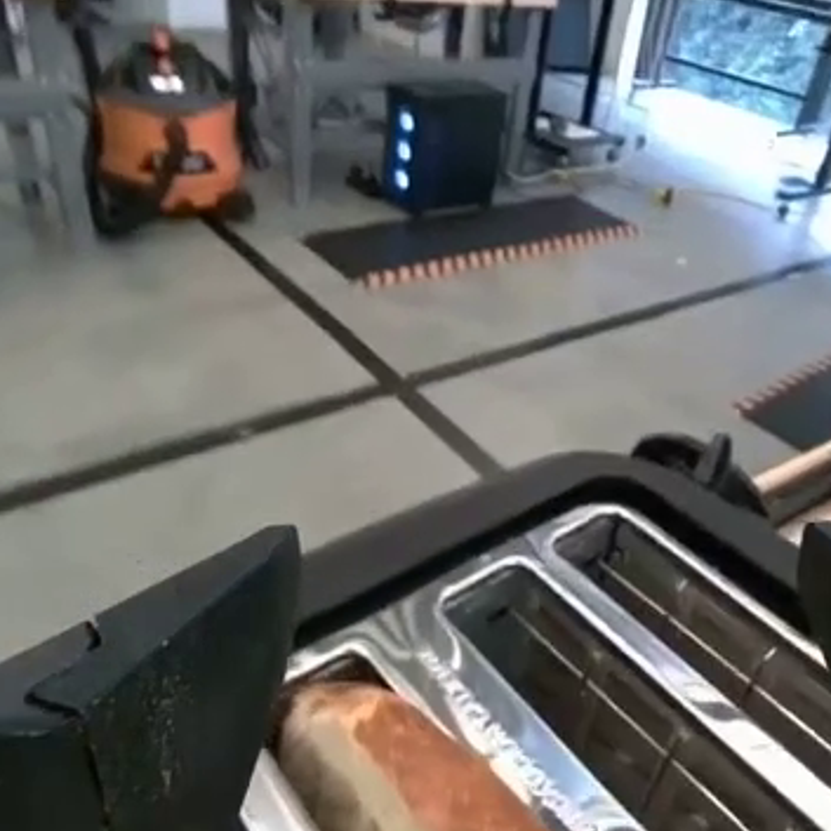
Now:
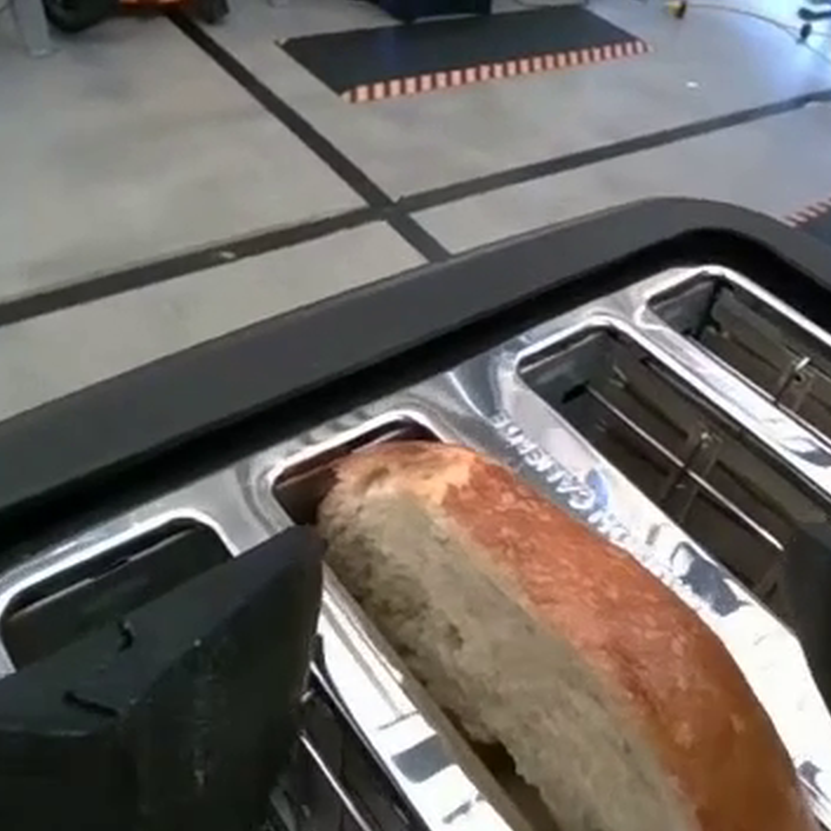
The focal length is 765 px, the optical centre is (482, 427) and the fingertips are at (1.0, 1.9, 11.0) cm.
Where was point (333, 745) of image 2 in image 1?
out of view
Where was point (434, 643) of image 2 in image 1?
out of view
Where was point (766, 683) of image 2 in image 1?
out of view
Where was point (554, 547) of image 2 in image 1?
[428, 765]
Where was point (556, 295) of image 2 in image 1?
[477, 541]
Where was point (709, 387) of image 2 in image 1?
[598, 616]
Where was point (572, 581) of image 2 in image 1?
[438, 790]
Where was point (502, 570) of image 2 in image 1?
[391, 783]
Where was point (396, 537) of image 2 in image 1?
[332, 752]
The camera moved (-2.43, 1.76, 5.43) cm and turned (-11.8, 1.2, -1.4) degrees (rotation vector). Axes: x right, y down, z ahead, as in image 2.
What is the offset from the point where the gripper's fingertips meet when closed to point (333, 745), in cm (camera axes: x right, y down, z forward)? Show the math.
Same point in image 1: out of view, so can't triangulate
Depth ~ 11.2 cm
Right of the camera = (x - centre x) * depth / focal length = (333 - 482) * 11.2 / 765 = -2.2 cm
Down from the camera = (y - centre y) * depth / focal length = (745 - 427) * 11.2 / 765 = 4.7 cm
From the fingertips = (right, down, depth) - fingertips = (-2.2, 4.7, 11.2) - (1.0, 1.9, 11.0) = (-3.2, 2.8, 0.2) cm
Would closing now pinch that exact spot? no
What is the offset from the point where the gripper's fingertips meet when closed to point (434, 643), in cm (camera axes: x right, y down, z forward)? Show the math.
Same point in image 1: out of view, so can't triangulate
Depth ~ 11.5 cm
Right of the camera = (x - centre x) * depth / focal length = (434 - 482) * 11.5 / 765 = -0.7 cm
Down from the camera = (y - centre y) * depth / focal length = (643 - 427) * 11.5 / 765 = 3.2 cm
From the fingertips = (right, down, depth) - fingertips = (-0.7, 3.2, 11.5) - (1.0, 1.9, 11.0) = (-1.7, 1.3, 0.5) cm
Would closing now pinch that exact spot? maybe
